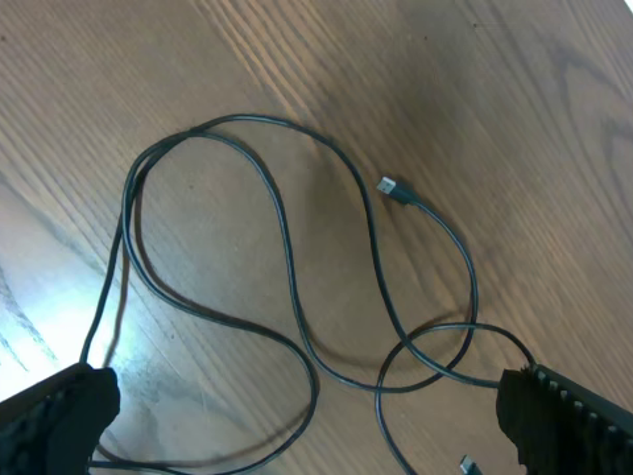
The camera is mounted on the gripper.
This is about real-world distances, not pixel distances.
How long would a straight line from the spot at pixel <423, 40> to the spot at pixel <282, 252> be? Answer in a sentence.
The spot at pixel <282, 252> lies at a distance from the spot at pixel <423, 40> of about 22.5 centimetres.
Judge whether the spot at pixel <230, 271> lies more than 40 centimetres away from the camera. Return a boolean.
False
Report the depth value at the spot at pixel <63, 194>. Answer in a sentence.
The distance from the camera to the spot at pixel <63, 194> is 31.3 centimetres.
